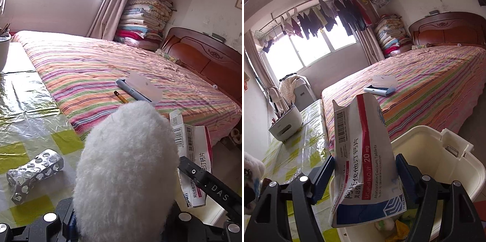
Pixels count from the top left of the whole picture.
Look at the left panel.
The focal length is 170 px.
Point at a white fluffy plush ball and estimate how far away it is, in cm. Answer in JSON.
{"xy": [126, 178], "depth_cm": 7.4}
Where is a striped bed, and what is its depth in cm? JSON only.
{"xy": [115, 73], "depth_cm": 65.2}
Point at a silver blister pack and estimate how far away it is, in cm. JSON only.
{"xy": [35, 173], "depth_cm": 20.5}
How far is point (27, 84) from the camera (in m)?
0.408
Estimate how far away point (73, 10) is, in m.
1.998
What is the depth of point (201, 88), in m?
1.309
